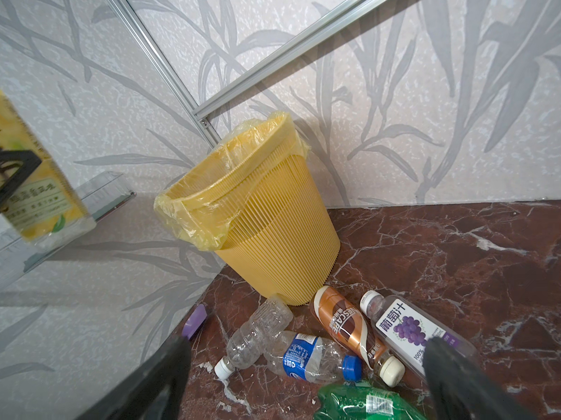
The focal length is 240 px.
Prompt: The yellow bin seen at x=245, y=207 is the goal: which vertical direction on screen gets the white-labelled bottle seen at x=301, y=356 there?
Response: up

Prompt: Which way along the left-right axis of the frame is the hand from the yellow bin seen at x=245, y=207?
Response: right

